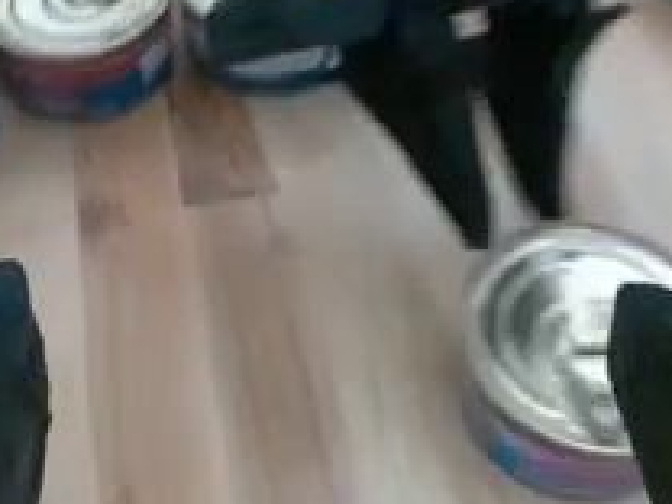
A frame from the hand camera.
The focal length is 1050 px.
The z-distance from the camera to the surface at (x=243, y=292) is forty centimetres.
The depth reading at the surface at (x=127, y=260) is forty-one centimetres.
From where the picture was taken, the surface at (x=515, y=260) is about thirty-six centimetres away.
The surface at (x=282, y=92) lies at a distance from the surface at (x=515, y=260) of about fifteen centimetres.
